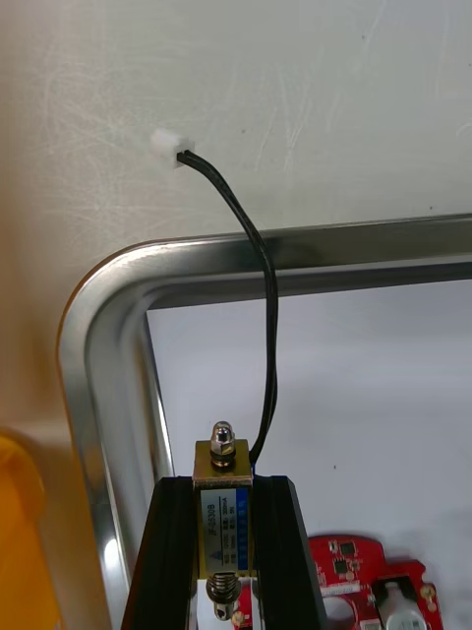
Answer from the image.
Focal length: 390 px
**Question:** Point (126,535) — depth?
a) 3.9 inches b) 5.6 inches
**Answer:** b

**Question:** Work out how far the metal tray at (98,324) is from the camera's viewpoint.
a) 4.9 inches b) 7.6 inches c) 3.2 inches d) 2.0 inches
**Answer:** a

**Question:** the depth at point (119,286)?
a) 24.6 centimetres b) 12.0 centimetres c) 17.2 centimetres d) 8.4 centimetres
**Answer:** b

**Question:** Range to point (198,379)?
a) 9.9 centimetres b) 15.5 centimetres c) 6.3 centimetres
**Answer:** b

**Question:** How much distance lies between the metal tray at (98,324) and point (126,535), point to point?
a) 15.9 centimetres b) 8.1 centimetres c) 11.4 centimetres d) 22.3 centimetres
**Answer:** b

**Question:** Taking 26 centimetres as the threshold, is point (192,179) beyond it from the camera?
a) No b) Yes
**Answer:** a

